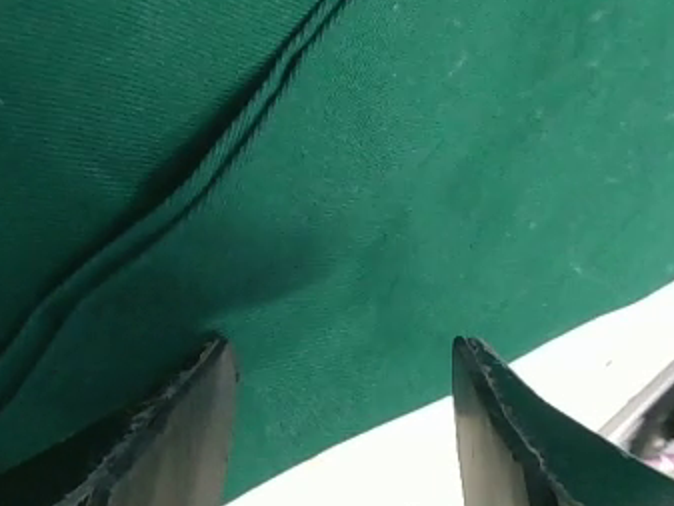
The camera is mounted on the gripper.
- farther target (point (x=257, y=13), point (x=459, y=81)): point (x=459, y=81)
- measured depth of point (x=473, y=269): 0.191 meters
- point (x=409, y=183) z-depth: 0.153 meters
- point (x=495, y=451) vs point (x=571, y=51) nearer: point (x=495, y=451)
